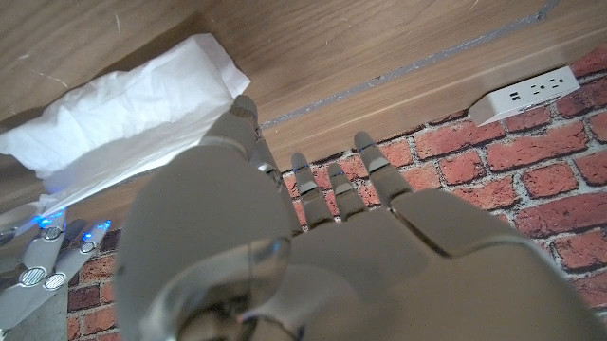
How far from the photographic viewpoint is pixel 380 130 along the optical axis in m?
0.46

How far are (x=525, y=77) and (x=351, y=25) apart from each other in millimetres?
444

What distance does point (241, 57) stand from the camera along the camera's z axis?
0.589 feet

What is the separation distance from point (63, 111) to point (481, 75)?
510mm

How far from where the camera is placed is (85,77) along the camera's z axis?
15.2 cm

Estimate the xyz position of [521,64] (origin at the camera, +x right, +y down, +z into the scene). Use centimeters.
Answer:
(36.2, -16.6, 34.3)

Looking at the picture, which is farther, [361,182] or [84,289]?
[84,289]

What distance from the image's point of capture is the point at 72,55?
0.462ft

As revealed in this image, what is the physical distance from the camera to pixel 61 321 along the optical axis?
66.3cm

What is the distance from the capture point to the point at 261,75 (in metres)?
0.20

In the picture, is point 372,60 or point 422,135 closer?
point 372,60

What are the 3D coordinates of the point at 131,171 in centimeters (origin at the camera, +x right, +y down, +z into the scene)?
(-12.7, -0.3, 16.0)

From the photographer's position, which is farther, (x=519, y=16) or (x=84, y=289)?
(x=84, y=289)

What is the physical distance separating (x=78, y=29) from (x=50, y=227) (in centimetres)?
15.6

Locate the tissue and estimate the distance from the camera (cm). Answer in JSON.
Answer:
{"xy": [124, 113], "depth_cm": 15.3}

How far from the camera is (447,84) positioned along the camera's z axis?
0.34m

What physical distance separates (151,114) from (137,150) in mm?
28

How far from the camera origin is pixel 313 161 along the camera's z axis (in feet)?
1.82
